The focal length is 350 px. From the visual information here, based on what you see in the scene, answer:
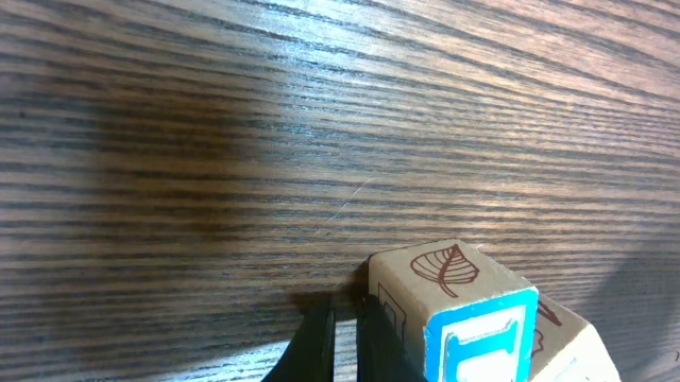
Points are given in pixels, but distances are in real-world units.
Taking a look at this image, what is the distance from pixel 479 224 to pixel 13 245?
0.381ft

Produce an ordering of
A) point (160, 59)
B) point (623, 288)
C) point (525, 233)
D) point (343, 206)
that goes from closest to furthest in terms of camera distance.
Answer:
point (160, 59) < point (343, 206) < point (525, 233) < point (623, 288)

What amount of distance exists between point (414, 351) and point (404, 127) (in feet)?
0.179

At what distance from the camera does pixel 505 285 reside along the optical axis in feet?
0.259

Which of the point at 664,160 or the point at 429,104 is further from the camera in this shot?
the point at 664,160

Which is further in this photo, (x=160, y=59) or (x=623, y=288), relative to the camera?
(x=623, y=288)

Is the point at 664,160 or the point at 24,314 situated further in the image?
the point at 664,160

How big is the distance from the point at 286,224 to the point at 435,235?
0.045 meters

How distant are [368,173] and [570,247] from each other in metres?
0.086

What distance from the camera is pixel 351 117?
0.280 feet

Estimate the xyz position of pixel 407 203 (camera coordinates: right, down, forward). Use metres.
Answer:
(0.018, 0.003, 0.097)

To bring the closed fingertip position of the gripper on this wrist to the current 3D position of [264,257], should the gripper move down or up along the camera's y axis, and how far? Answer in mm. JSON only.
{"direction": "up", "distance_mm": 17}

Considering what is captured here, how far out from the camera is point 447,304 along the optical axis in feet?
0.241

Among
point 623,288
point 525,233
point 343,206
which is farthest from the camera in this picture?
point 623,288

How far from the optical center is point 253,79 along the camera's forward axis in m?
0.076

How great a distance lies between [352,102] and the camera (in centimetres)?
8.5

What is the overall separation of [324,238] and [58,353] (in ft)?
0.215

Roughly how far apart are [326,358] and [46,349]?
63mm

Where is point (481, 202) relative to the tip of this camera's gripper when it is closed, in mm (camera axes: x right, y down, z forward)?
(44, -31, 10)

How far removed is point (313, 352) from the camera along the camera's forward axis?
0.064m

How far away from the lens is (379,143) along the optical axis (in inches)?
3.53

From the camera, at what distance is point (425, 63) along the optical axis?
8.8cm

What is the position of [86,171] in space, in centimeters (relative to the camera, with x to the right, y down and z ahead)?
(-5.3, -0.4, 7.0)

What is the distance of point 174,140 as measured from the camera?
0.243 feet

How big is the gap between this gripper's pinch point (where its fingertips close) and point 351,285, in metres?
0.008

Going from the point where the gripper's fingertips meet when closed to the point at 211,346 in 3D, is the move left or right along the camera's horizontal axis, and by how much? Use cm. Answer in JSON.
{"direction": "left", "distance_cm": 3.3}

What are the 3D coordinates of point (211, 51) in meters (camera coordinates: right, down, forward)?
(-0.027, -0.030, 0.072)
